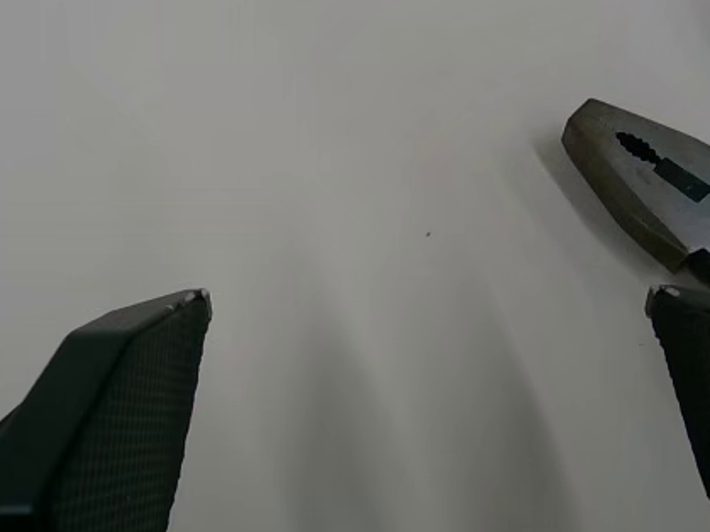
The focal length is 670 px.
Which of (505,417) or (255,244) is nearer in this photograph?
(505,417)

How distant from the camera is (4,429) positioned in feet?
0.207

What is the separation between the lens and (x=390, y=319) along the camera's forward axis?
0.506 feet

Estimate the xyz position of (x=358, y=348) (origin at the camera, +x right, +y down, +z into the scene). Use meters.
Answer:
(0.001, 0.019, 0.152)

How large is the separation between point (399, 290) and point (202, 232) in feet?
0.171

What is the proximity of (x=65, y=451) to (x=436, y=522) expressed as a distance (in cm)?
9.3

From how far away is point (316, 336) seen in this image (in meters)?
0.155

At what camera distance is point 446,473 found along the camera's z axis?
13.9 centimetres

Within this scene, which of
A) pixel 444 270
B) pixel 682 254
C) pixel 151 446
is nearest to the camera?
pixel 151 446

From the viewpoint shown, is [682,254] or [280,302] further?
[280,302]

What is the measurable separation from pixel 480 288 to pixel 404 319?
0.063ft

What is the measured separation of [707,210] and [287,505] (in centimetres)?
10.9

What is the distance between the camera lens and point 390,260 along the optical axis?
0.160m

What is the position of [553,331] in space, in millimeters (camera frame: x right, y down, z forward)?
(45, 15, 149)

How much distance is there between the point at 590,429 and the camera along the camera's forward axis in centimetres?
13.8

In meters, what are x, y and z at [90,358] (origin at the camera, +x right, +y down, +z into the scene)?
(-0.028, 0.010, 0.071)

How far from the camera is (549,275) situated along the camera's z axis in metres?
0.155

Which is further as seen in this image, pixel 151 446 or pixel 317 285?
pixel 317 285

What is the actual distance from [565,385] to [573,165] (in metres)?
0.054

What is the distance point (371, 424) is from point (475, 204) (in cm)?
6.0

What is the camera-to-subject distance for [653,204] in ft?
0.462

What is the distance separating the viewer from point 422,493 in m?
0.138

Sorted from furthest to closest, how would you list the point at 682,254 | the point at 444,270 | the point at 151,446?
1. the point at 444,270
2. the point at 682,254
3. the point at 151,446
